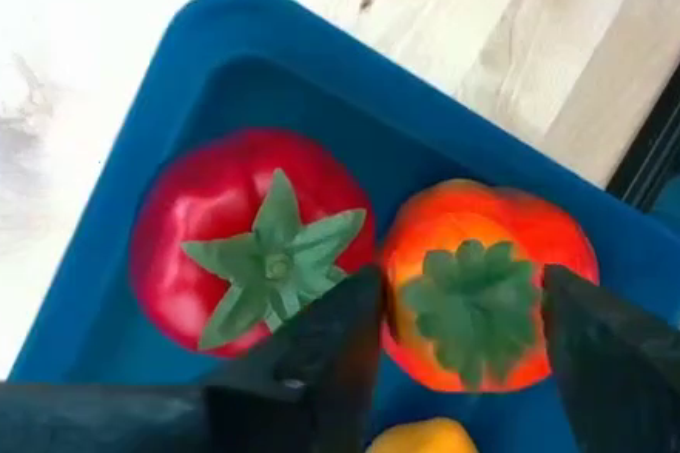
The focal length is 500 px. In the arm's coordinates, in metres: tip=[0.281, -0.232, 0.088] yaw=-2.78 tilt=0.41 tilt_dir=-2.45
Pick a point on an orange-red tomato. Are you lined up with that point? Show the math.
Orange-red tomato: at (474, 308)
Where the gripper would land: (446, 286)
Gap right in the image ≈ -0.002 m
Gap up in the image ≈ 0.002 m
Image right, in the arm's axes = (cos(yaw), sin(yaw)) = (cos(-2.78), sin(-2.78)) = (-0.935, -0.354)
Image up, in the arm's axes = (-sin(yaw), cos(yaw)) = (0.354, -0.935)
Move = gap right × image right + gap up × image up = -0.002 × (-0.935, -0.354) + 0.002 × (0.354, -0.935) = (0.003, -0.001) m
New position = tip + move = (0.281, -0.232) + (0.003, -0.001) = (0.284, -0.233) m
Distance to move = √(0.003² + (-0.001)²) = 0.003 m
Lined up (within 0.02 m)? 0.003 < 0.02, so yes
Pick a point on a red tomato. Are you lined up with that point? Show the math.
Red tomato: at (250, 247)
Where the gripper would land: (446, 286)
Gap right in the image ≈ -0.039 m
Gap up in the image ≈ 0.005 m
Image right, in the arm's axes = (cos(yaw), sin(yaw)) = (cos(-2.78), sin(-2.78)) = (-0.935, -0.354)
Image up, in the arm's axes = (-sin(yaw), cos(yaw)) = (0.354, -0.935)
Move = gap right × image right + gap up × image up = -0.039 × (-0.935, -0.354) + 0.005 × (0.354, -0.935) = (0.038, 0.009) m
New position = tip + move = (0.281, -0.232) + (0.038, 0.009) = (0.319, -0.223) m
Distance to move = √(0.038² + 0.009²) = 0.039 m
Lined up (within 0.02 m)? 0.039 ≥ 0.02, so no
